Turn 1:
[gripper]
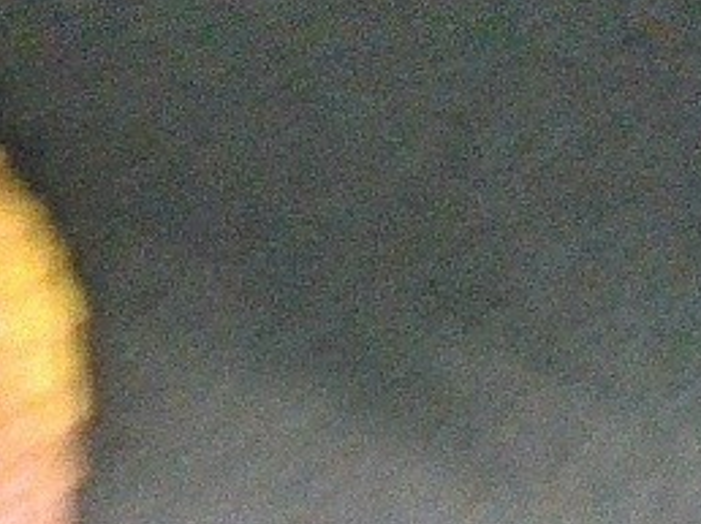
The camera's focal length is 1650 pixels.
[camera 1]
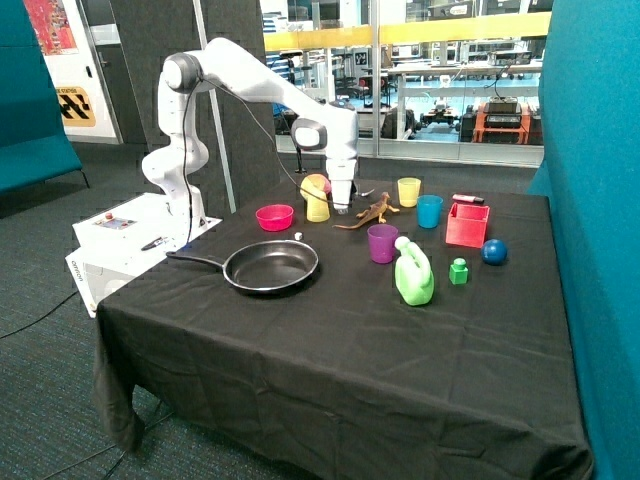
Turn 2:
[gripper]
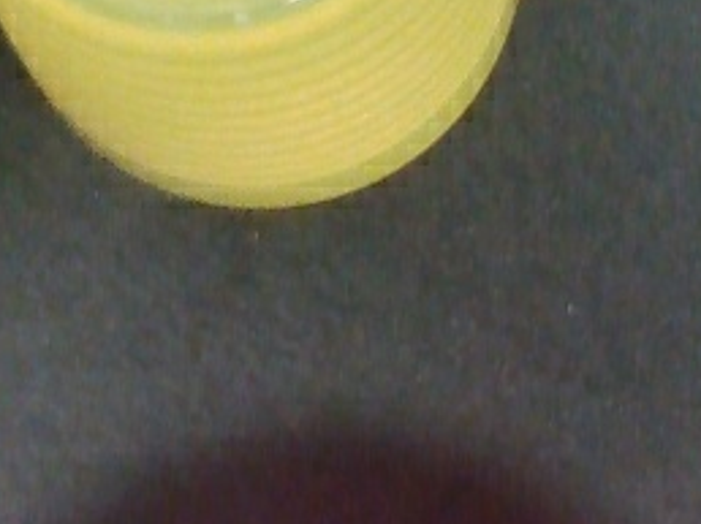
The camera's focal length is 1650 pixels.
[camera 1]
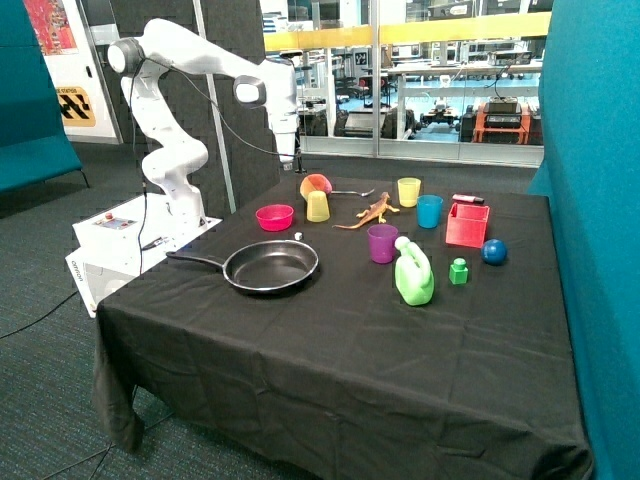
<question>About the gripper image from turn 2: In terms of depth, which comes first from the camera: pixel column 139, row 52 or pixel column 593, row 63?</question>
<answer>pixel column 139, row 52</answer>
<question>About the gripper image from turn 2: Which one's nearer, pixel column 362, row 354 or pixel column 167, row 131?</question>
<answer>pixel column 167, row 131</answer>
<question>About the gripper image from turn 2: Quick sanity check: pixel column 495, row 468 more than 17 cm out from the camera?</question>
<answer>yes</answer>
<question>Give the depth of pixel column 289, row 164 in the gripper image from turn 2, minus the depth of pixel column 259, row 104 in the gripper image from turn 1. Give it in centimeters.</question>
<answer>6.9 cm</answer>
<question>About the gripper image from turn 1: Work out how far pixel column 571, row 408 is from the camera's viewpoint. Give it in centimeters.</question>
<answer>13.7 cm</answer>
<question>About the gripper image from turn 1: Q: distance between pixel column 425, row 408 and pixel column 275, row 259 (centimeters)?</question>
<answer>1.8 cm</answer>
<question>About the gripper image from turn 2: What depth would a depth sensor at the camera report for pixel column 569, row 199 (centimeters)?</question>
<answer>23.5 cm</answer>
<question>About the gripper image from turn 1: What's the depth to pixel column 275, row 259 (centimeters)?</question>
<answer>13.8 cm</answer>
